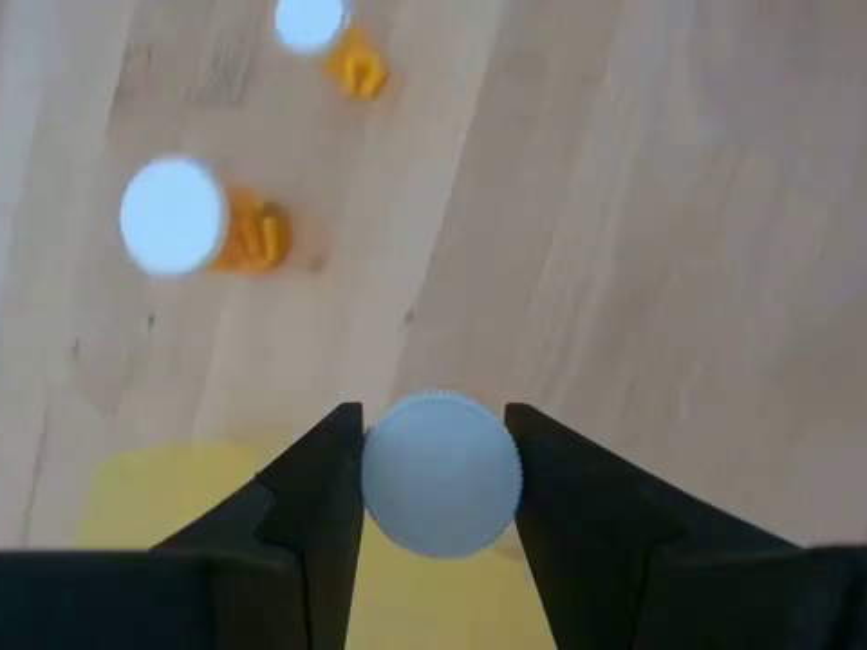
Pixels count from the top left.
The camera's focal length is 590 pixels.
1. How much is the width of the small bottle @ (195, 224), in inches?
About 1.5 in
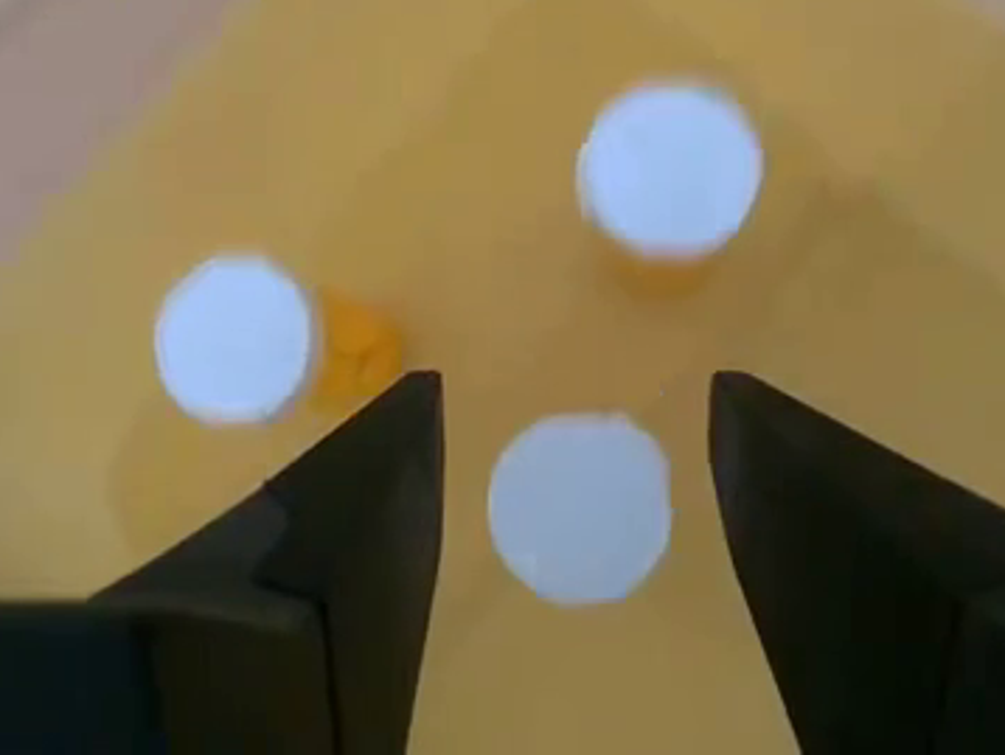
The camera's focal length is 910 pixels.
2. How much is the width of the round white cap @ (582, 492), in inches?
About 1.0 in
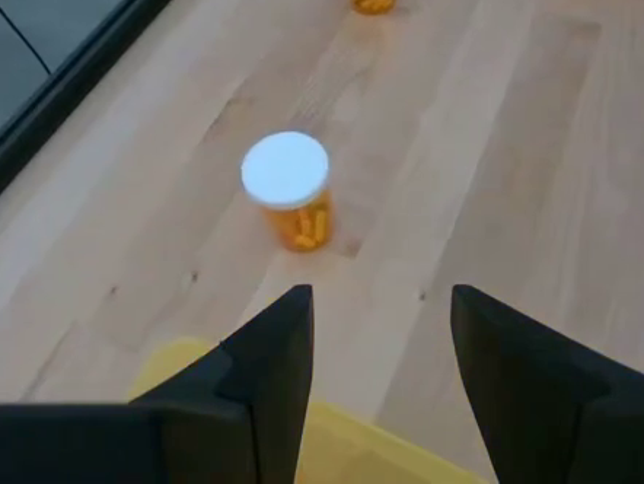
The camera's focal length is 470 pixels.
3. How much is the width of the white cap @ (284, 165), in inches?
About 1.7 in
